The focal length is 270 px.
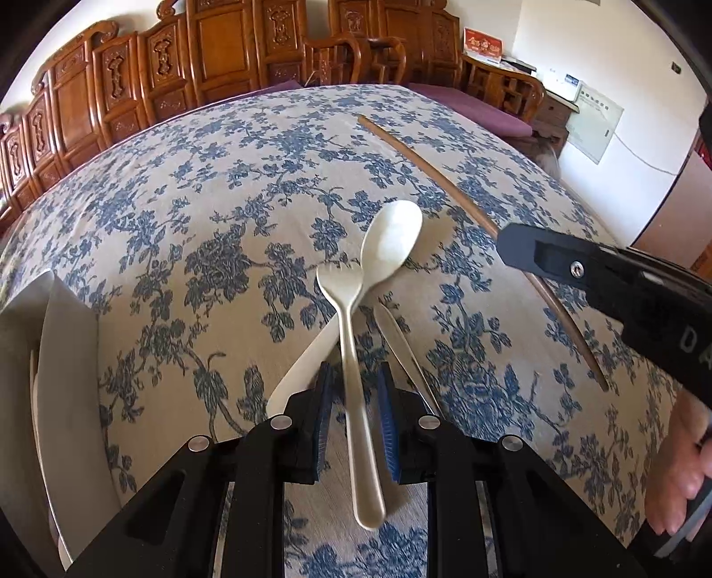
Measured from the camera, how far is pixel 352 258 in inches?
6.83

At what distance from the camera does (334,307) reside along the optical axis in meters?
0.146

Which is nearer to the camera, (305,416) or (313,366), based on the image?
(305,416)

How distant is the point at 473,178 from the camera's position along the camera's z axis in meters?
0.249

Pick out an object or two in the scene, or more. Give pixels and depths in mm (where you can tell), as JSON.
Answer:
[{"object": "chopstick", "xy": [427, 167]}, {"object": "cream fork", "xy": [349, 356], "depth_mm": 131}, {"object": "cream spoon", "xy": [392, 242], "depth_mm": 171}, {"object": "white organizer tray", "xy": [67, 356]}, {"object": "cream knife", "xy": [403, 351], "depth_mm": 140}]

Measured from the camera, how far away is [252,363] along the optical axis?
5.16 inches

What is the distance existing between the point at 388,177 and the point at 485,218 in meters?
0.144

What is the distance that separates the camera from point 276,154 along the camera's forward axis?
0.821 ft

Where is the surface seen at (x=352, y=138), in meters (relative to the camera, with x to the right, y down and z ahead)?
(-0.004, -0.190, 0.277)

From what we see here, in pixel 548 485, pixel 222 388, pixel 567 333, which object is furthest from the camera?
pixel 567 333

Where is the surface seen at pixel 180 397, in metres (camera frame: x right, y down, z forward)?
(-0.092, 0.050, 0.116)

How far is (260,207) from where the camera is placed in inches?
7.79

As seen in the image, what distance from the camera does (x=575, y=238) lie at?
0.244 ft

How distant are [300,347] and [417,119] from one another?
0.383 m

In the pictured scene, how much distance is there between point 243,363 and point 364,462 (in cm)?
7.7

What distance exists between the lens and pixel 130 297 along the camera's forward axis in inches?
5.76

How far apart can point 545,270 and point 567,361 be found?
0.103m

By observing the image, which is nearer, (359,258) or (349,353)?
(349,353)
